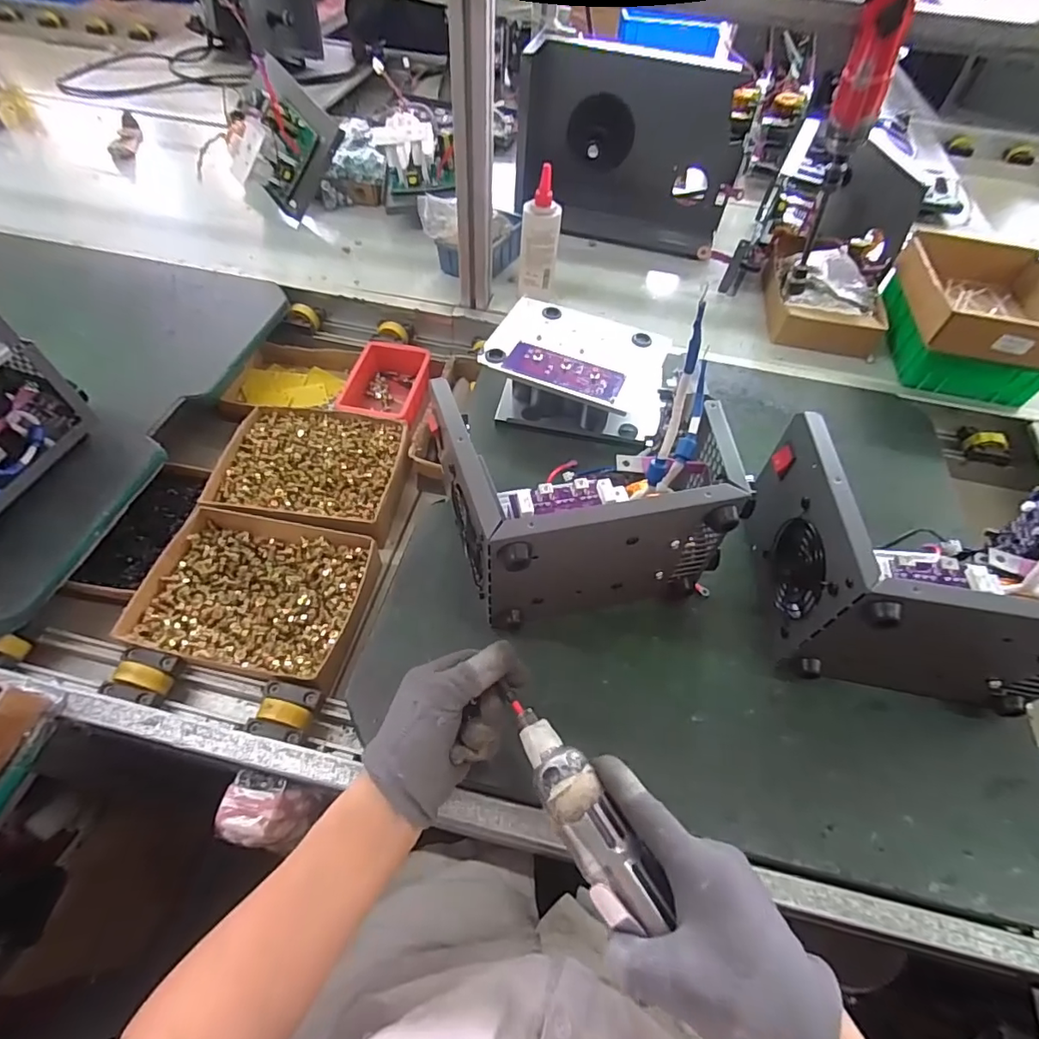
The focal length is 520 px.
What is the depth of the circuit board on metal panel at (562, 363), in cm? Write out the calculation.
Endpoints: (480, 352), (661, 388)
True size ~ 22.9 cm
Size in the image = sqrt((661 - 480)**2 + (388 - 352)**2) = 185 px
Distance = focal length * true size / size in the image = 520 * 22.9 / 185 = 64.4 cm
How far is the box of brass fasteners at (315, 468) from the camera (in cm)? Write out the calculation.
Endpoints: (224, 448), (401, 489)
True size ~ 22.9 cm
Size in the image = sqrt((401 - 224)**2 + (489 - 448)**2) = 182 px
Distance = focal length * true size / size in the image = 520 * 22.9 / 182 = 65.4 cm
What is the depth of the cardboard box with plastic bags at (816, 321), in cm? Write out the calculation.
Endpoints: (764, 310), (884, 310)
True size ~ 18.0 cm
Size in the image = 884 - 764 = 120 px
Distance = focal length * true size / size in the image = 520 * 18.0 / 120 = 78.0 cm
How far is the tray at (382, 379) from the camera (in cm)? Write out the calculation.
Endpoints: (349, 372), (427, 391)
True size ~ 11.5 cm
Size in the image = sqrt((427 - 349)**2 + (391 - 372)**2) = 80 px
Distance = focal length * true size / size in the image = 520 * 11.5 / 80 = 74.8 cm
